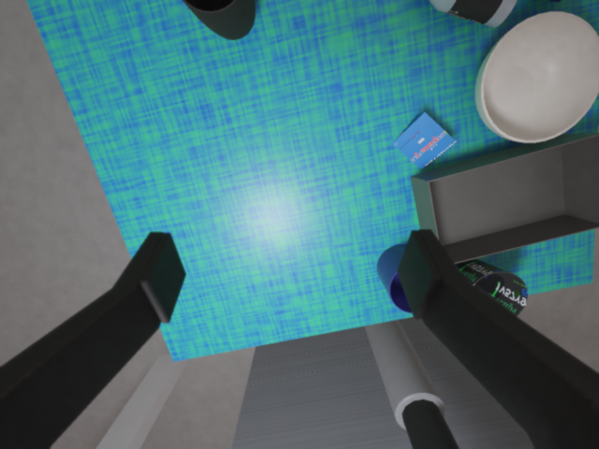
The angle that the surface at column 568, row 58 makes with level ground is 58°.
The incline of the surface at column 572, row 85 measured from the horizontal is 59°.
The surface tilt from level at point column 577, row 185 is 90°.
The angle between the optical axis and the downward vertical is 15°.
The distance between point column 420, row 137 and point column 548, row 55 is 18.3 cm.
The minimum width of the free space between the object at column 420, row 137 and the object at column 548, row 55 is 3.7 cm.
